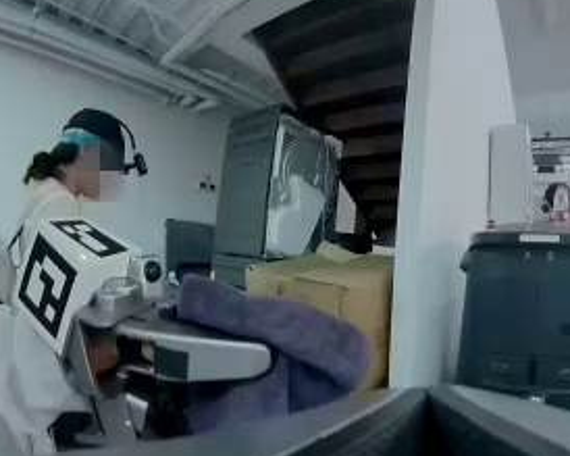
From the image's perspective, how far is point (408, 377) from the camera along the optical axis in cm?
96.3

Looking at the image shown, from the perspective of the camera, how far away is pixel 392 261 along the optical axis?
121.9 centimetres

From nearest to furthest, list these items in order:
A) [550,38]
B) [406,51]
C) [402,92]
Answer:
[406,51]
[402,92]
[550,38]

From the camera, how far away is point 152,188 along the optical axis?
3.381 meters

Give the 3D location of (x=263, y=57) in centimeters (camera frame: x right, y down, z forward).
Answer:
(-25.2, -137.1, 252.6)

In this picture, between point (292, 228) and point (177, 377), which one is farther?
point (292, 228)

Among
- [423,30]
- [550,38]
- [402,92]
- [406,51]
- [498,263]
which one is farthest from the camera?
[550,38]

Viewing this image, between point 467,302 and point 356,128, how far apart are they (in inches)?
69.60

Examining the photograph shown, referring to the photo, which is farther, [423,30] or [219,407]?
[423,30]

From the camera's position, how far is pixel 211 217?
3.761 meters

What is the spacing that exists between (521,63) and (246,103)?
3.764m

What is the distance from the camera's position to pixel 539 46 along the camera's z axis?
2868 mm

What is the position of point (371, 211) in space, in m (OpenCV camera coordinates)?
(0.828, -0.168, 3.029)

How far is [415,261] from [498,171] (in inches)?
49.08

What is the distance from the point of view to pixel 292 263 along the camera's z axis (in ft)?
4.458

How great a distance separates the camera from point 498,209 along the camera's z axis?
1650mm

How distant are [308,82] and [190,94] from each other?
1.419 m

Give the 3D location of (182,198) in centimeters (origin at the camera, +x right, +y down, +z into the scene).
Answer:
(-110.0, -30.3, 357.0)

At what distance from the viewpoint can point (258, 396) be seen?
8.09 inches

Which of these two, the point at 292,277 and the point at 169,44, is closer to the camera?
the point at 292,277

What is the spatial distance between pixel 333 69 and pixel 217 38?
3.024 ft

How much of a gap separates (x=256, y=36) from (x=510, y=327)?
247.1 cm

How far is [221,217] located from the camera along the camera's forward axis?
199.1 cm
